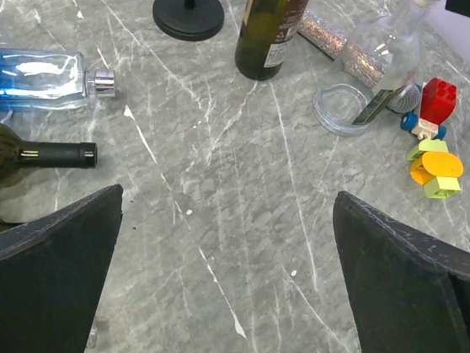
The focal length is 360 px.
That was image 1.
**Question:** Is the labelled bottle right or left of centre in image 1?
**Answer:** right

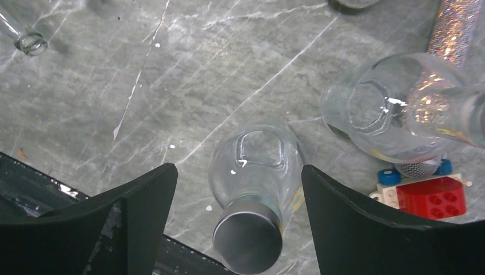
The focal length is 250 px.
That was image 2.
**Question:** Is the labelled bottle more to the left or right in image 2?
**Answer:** right

